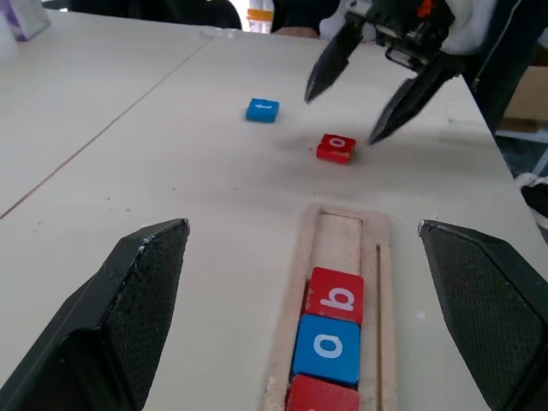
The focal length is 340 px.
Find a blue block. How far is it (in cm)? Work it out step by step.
Position in the image: (328, 342)
Edge pixels: (296, 343), (359, 354)
Apparent size = sqrt((359 - 296)**2 + (354 - 343)**2) = 64 px
Physical size ~ 3.1 cm
Distance from the camera = focal length * physical size / apparent size = 340 * 3.1 / 64 = 16.5 cm
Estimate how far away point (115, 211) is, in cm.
23.3
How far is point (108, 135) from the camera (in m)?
0.301
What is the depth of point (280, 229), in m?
0.232
